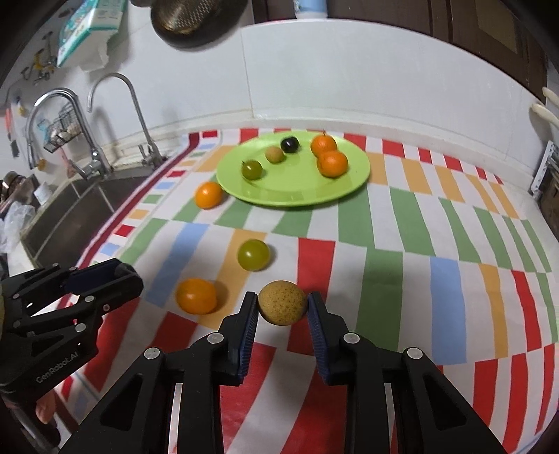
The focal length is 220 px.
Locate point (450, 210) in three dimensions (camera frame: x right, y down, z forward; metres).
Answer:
(0.227, -0.041, 0.224)

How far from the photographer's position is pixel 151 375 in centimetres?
5.0

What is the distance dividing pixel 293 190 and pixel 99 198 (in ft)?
1.602

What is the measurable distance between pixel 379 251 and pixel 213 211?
0.194 metres

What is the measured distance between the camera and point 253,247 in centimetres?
18.3

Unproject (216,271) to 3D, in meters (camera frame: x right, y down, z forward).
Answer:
(-0.063, 0.029, 0.195)

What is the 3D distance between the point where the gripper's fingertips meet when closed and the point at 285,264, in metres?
0.066

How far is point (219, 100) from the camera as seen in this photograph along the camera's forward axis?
0.372 metres

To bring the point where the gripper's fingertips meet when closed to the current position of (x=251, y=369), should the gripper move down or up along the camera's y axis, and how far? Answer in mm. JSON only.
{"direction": "down", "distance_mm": 57}

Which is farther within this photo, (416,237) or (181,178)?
(181,178)

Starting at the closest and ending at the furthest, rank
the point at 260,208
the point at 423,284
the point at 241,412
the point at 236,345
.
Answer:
the point at 236,345 < the point at 241,412 < the point at 423,284 < the point at 260,208

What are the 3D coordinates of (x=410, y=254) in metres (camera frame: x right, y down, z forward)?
(0.126, 0.014, 0.186)

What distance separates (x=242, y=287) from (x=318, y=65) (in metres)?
0.376

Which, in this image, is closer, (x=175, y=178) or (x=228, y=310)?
(x=228, y=310)

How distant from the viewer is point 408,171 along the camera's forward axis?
0.290 m

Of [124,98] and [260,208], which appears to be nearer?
[260,208]

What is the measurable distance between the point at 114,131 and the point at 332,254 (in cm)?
73.8

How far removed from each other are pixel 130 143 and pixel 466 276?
0.795m

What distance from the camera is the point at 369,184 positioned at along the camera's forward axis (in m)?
0.267

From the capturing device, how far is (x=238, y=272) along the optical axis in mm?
192

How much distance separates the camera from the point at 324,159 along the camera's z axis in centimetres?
25.4

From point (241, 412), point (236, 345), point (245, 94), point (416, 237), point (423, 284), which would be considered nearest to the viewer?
point (236, 345)

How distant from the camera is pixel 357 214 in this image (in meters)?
0.230

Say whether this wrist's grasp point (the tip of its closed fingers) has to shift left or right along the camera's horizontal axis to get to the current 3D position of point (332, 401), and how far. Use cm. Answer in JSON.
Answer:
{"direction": "right", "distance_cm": 3.2}

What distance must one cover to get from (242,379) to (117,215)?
0.360 m

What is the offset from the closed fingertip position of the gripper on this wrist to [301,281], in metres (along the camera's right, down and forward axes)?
(0.015, -0.002, 0.051)

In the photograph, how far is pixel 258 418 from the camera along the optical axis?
4.27 inches
